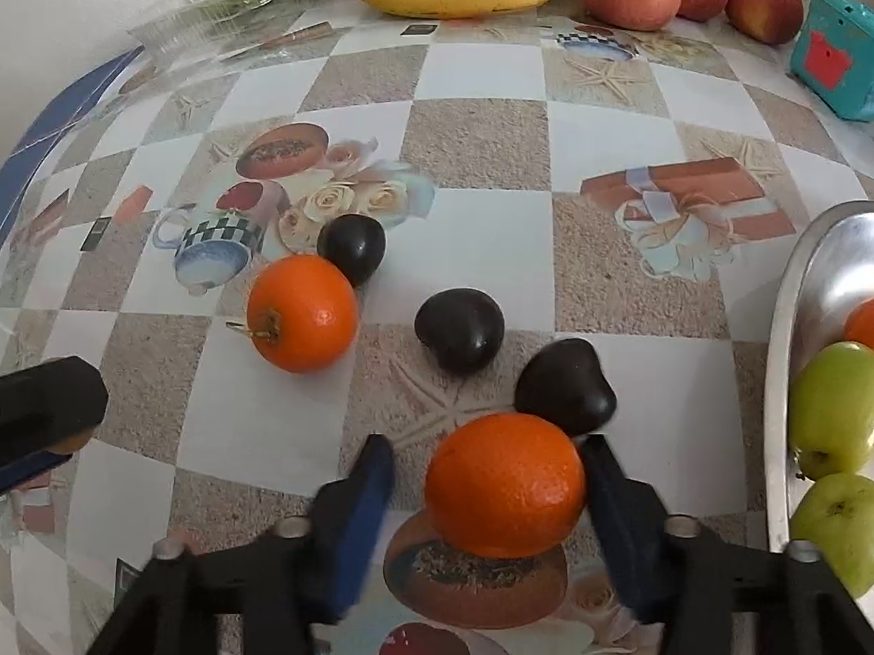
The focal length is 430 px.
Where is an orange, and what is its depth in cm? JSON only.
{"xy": [505, 481], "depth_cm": 9.0}
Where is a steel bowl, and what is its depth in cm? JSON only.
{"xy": [829, 274], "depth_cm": 13.1}
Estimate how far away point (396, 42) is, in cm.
22.4
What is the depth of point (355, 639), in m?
0.101
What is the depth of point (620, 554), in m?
0.074
